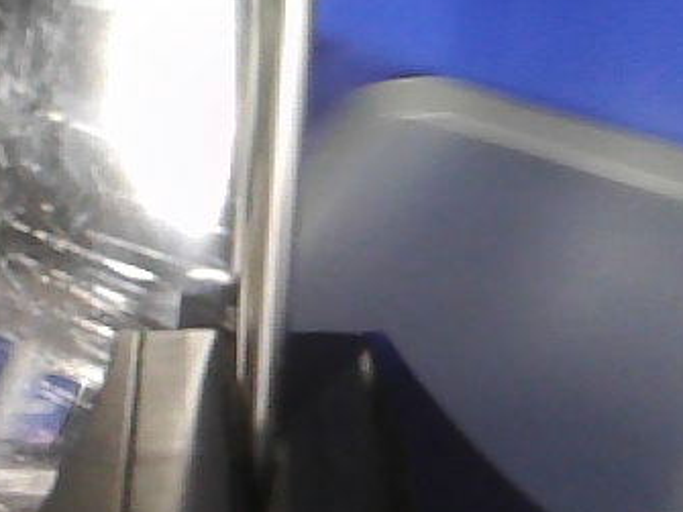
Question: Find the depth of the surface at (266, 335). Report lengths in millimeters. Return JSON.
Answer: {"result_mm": 106}

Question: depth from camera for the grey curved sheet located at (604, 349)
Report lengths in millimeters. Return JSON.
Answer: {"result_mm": 348}

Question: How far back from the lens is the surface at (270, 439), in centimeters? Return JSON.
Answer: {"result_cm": 9.6}

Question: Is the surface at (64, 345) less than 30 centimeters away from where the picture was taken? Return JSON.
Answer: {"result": true}

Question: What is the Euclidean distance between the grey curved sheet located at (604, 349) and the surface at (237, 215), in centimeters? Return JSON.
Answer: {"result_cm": 23.5}

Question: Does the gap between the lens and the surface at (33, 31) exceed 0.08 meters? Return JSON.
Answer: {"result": true}

